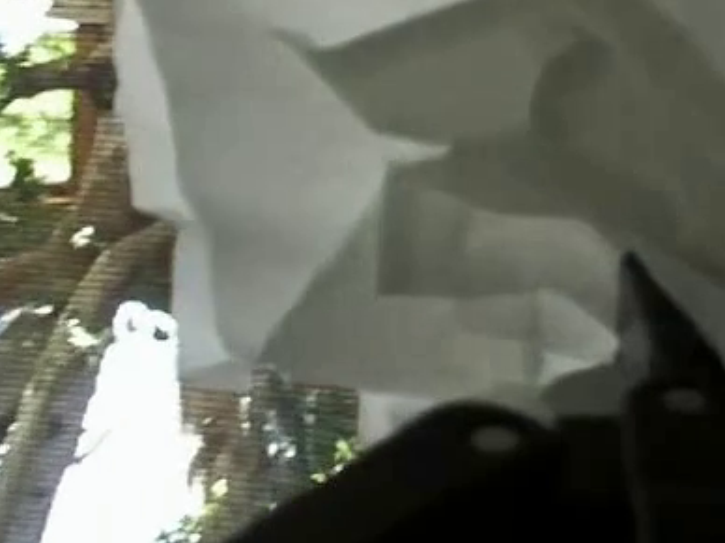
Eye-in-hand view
The range from the camera to the surface at (568,420) is 13.3 centimeters.
Of the surface at (709,288) and the surface at (625,422), the camera is closer to the surface at (625,422).
The distance from the camera to the surface at (335,515) is 11.1 centimeters.
The actual distance between the surface at (288,506) and the surface at (335,515) is close to 0.5 centimeters.
In this image, the depth of the surface at (615,431) is roughly 13.1 centimeters.
